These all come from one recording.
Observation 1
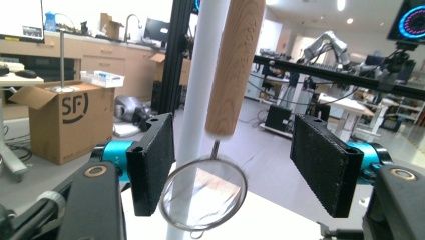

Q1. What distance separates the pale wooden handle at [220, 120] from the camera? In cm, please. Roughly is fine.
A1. The camera is 9 cm from the pale wooden handle at [220, 120].

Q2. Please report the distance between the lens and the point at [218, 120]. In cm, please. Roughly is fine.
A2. Estimated at 9 cm.

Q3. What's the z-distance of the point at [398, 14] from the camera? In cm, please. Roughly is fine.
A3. Estimated at 69 cm.

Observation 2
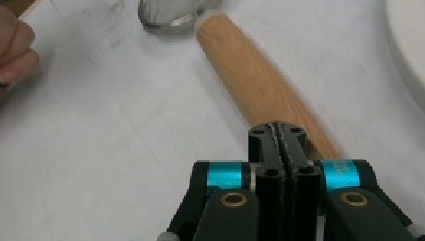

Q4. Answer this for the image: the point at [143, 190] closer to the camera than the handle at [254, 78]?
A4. no

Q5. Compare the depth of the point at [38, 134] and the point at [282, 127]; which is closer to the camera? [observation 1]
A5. That would be the point at [38, 134].

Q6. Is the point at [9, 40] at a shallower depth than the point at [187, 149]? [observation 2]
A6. no

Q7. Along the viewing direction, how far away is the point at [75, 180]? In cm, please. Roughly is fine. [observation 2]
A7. Roughly 19 cm.

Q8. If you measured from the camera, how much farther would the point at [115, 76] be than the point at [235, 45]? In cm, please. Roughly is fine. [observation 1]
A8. Approximately 170 cm.

